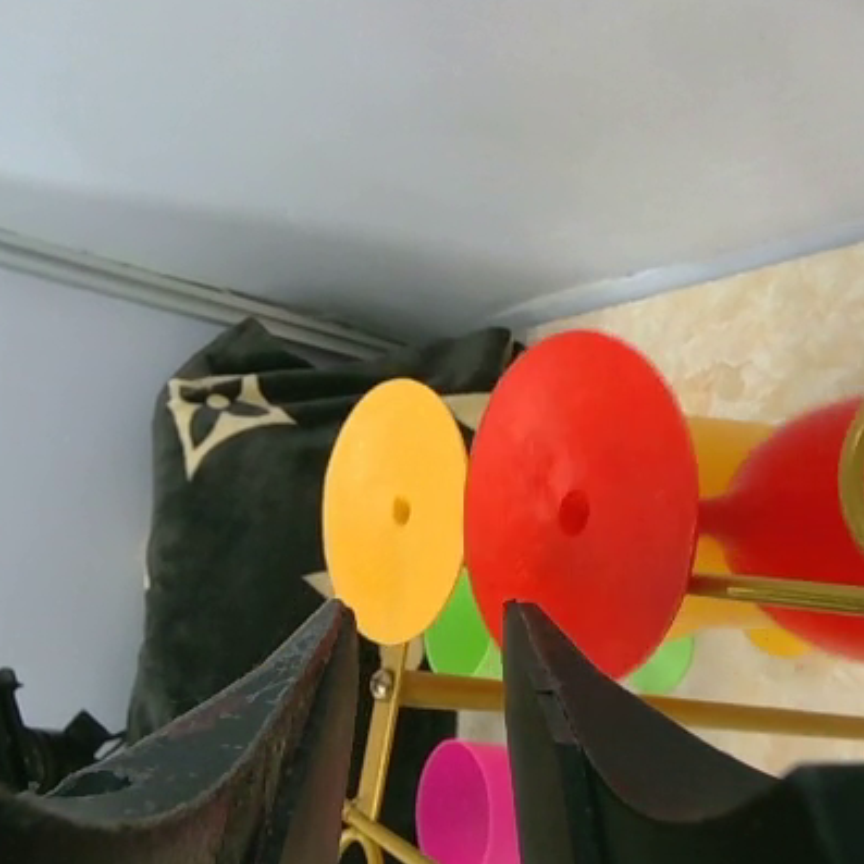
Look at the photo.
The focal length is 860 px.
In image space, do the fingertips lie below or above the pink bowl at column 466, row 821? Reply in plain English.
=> In the photo, the fingertips are above the pink bowl at column 466, row 821.
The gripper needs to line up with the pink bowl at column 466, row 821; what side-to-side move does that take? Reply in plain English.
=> Close to 0.012 m right.
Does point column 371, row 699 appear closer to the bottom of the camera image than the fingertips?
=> Yes.
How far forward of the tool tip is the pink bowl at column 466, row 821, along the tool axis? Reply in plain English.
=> Roughly 0.102 m ahead of the tips.
